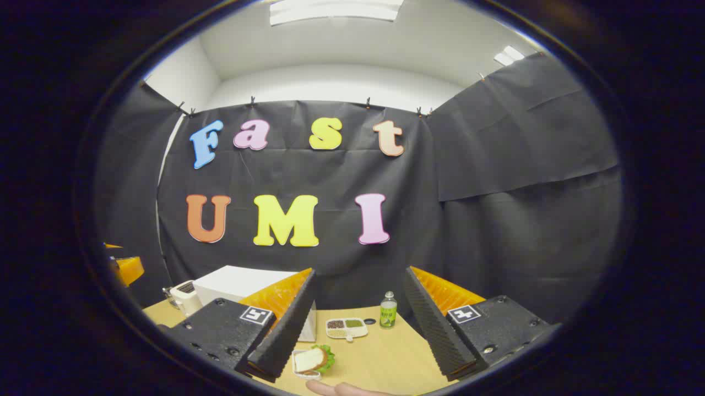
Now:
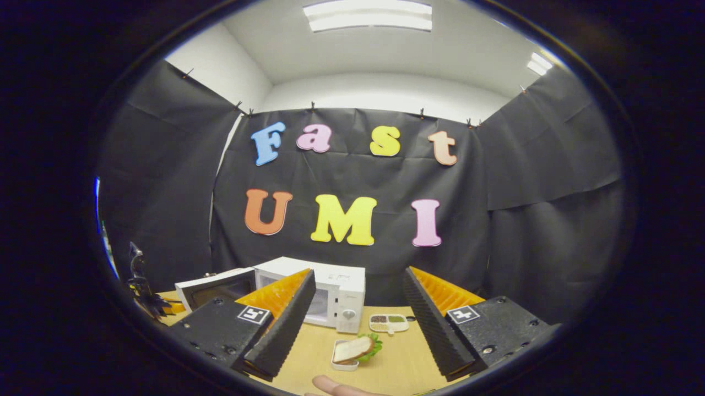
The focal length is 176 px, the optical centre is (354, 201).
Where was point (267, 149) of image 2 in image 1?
[205, 150]
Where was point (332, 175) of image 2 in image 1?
[270, 173]
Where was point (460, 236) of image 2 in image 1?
[410, 231]
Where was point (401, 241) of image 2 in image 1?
[347, 240]
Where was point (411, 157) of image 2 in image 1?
[353, 149]
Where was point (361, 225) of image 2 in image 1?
[303, 225]
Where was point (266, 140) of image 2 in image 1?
[204, 141]
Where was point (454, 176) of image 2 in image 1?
[401, 167]
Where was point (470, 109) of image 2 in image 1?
[421, 98]
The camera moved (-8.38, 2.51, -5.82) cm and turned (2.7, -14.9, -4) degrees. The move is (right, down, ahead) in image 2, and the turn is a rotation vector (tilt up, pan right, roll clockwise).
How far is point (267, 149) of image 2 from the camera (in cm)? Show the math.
In image 1: (205, 150)
Lens distortion: too large to triangulate
Depth ≈ 101.3 cm
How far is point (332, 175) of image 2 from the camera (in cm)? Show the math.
In image 1: (270, 173)
Lens distortion: too large to triangulate
Depth ≈ 103.9 cm
